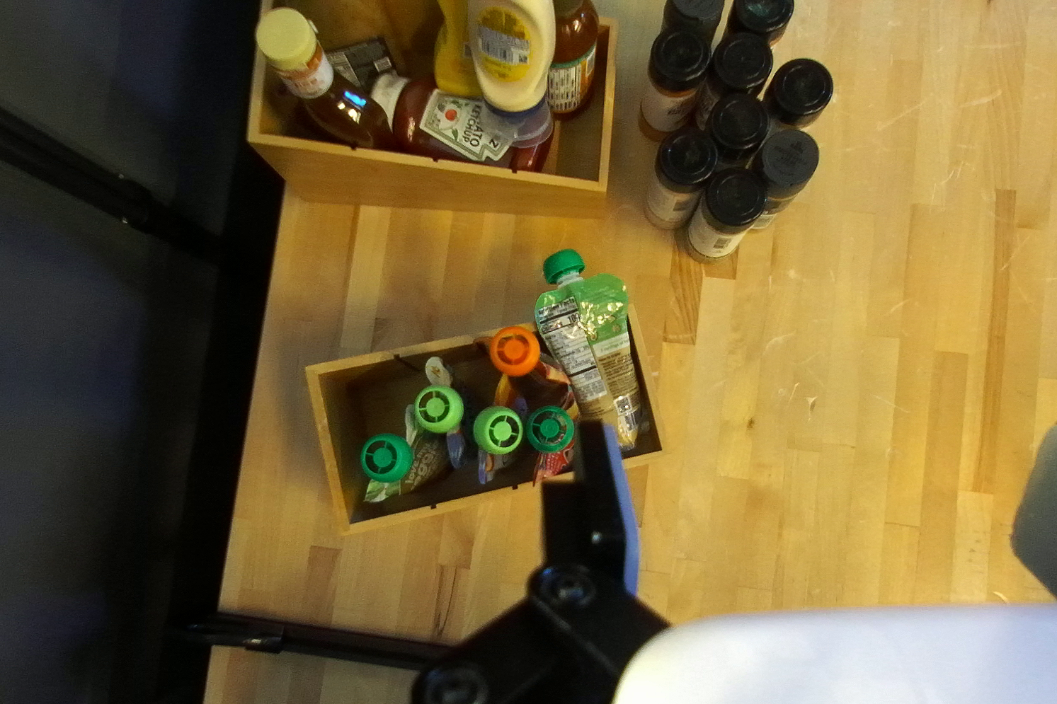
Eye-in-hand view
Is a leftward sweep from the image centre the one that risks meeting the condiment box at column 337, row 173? yes
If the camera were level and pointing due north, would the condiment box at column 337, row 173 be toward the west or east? west
